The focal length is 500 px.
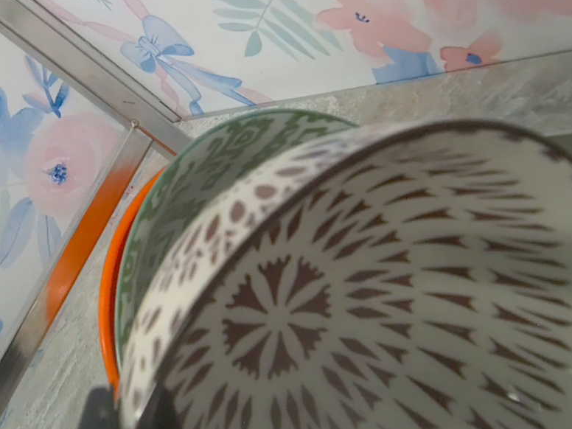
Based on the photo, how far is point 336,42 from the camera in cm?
37.9

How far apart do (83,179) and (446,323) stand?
1.861 feet

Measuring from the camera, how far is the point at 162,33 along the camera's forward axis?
481 millimetres

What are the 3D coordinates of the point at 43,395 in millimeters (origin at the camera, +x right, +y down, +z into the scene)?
(-251, 180, 501)

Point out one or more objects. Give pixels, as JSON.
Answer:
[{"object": "lattice bowl", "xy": [375, 340]}]

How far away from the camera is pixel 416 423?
157 millimetres

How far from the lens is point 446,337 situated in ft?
0.519

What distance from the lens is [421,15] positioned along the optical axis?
1.063 feet

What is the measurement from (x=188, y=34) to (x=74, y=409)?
1.131 feet

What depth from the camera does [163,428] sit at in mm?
83

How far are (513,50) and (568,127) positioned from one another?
0.255ft

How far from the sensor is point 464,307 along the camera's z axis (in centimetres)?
15.5

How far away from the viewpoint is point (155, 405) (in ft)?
0.257

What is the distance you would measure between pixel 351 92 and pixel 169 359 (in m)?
0.341

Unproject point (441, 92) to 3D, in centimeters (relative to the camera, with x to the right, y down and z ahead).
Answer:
(8.6, -7.0, 32.8)
